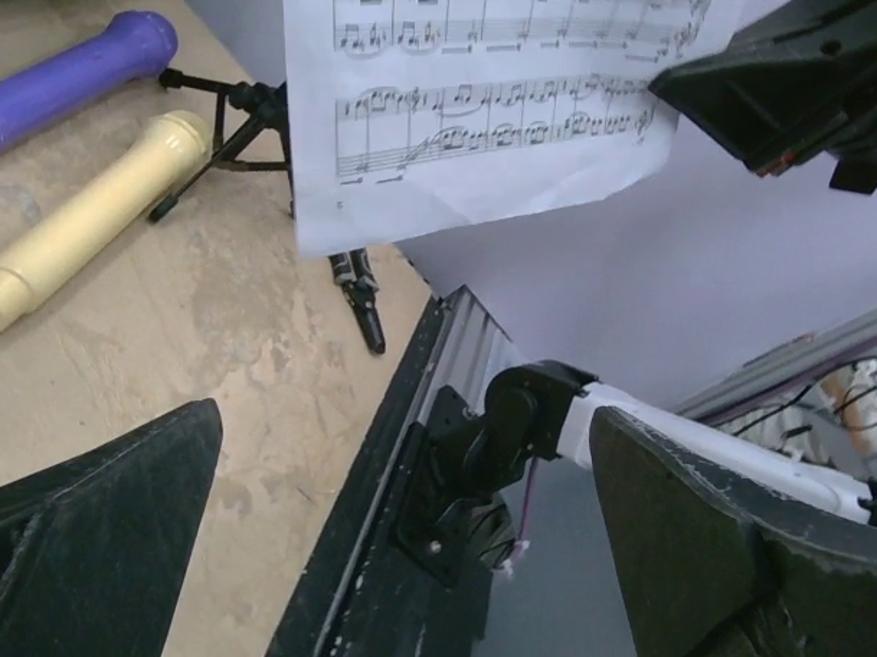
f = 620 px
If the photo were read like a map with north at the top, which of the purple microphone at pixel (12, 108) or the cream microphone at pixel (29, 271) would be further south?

The cream microphone.

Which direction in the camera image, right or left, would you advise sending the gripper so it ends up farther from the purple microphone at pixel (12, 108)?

Right.

